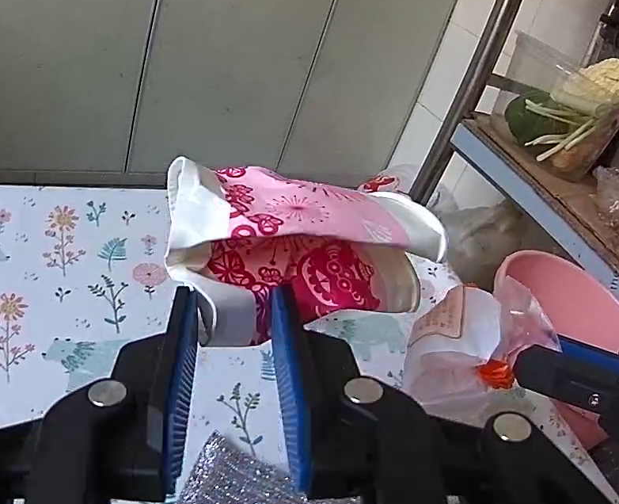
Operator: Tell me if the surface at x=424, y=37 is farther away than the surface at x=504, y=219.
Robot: yep
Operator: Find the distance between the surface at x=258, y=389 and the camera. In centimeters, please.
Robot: approximately 27.6 cm
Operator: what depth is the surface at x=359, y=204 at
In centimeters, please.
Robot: approximately 14.0 cm
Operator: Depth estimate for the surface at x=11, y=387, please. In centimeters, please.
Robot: approximately 21.0 cm
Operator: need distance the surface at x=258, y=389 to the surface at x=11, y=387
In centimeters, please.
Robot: approximately 13.7 cm
